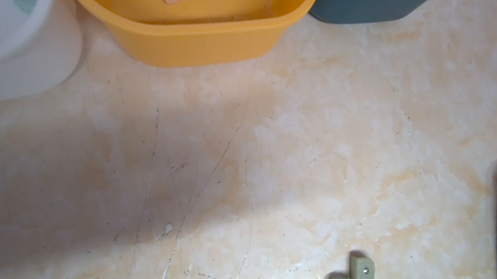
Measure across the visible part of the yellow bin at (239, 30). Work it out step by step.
Actual size ≈ 13.0 cm
Opposite edges: (90, 12), (307, 12)
Size in the image = 307 - 90 = 217 px
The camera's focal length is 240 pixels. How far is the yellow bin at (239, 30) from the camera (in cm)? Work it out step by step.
Depth = focal length · actual size / size in the image = 240 · 13.0 / 217 = 14.4 cm
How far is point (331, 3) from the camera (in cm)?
21.0
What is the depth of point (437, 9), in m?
0.283
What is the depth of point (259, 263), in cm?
20.0
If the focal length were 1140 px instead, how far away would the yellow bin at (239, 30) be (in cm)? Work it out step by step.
Depth = focal length · actual size / size in the image = 1140 · 13.0 / 217 = 68.3 cm
